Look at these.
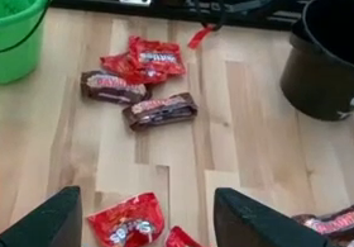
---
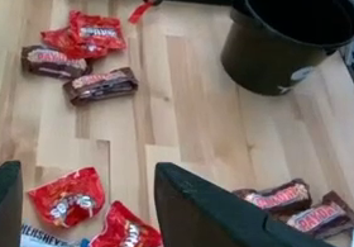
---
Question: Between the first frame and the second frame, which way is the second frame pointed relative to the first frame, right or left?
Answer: right

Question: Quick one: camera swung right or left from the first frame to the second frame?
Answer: right

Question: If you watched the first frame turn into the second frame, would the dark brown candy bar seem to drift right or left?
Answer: left

